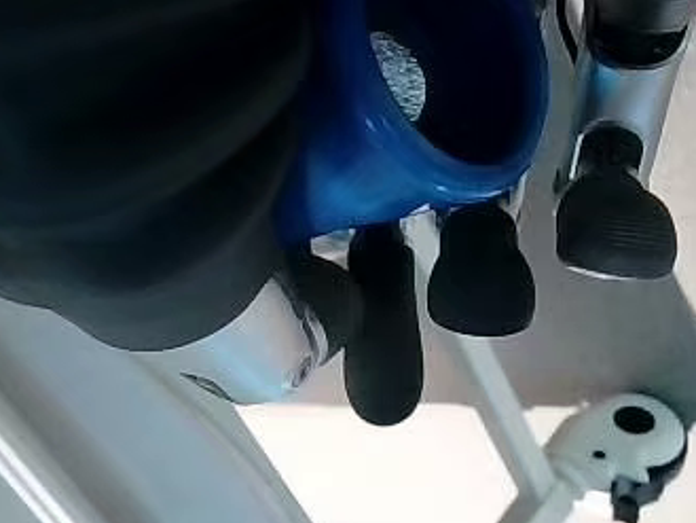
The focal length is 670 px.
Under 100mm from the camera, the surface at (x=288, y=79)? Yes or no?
yes
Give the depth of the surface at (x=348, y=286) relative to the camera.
Looks like 110mm.
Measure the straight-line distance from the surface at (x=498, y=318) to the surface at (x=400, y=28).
Looks like 62mm.
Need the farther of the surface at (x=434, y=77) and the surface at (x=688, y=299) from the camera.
The more distant is the surface at (x=688, y=299).
